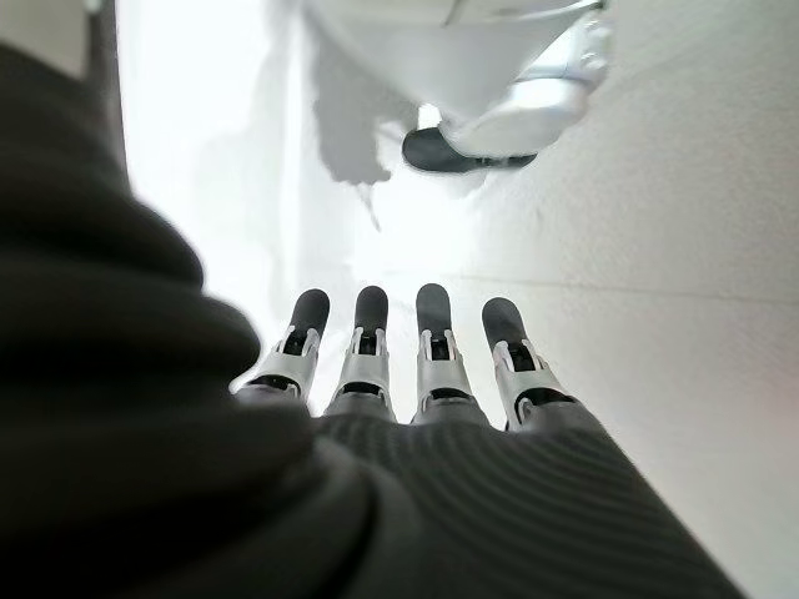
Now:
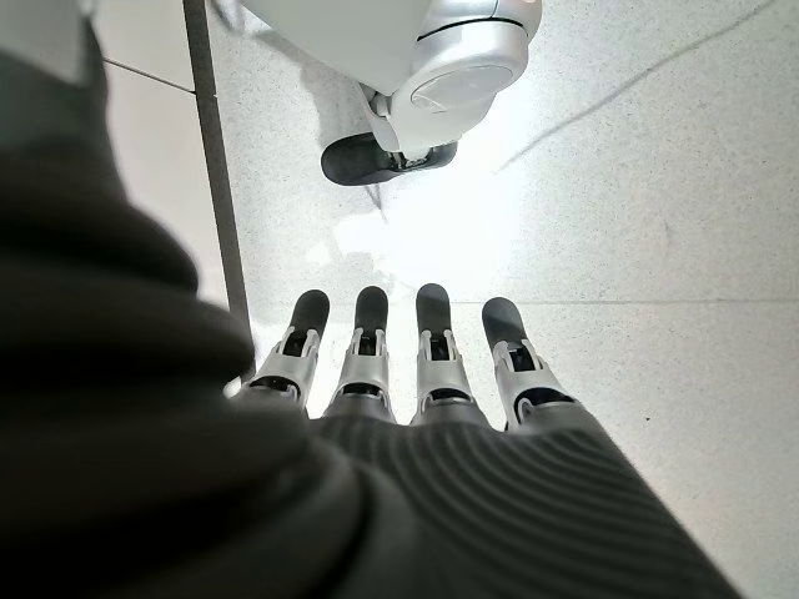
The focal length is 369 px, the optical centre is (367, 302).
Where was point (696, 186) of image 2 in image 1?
[550, 198]
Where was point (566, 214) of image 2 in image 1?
[433, 213]
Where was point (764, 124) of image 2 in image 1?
[616, 144]
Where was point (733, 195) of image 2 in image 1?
[584, 209]
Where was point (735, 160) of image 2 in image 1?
[587, 176]
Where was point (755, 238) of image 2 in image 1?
[604, 251]
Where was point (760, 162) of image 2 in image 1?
[611, 180]
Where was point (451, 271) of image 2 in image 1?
[327, 259]
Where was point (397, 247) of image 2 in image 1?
[276, 231]
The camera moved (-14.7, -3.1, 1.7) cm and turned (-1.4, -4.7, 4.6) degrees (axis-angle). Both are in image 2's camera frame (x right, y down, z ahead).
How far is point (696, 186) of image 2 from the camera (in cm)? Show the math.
Match in image 1: (550, 198)
Lens distortion: small
With the camera's turn undone = (550, 198) rotated by (1.4, 4.7, -4.6) degrees = (581, 167)
Shift in x = 581 − 696 = -115 px
Pixels from centre = 581 − 367 = 214 px
Depth = (focal length × move right − pixels from centre × move ahead) / shift = (369 × (-14.7) − 214 × 1.7) / (-115) = (-5424.3 − 363.8) / (-115) = -5788.1 / (-115) = 50.3 cm
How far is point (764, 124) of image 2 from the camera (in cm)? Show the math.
Match in image 1: (616, 144)
Lens distortion: too large to triangulate
Estimated depth ≈ 46.7 cm
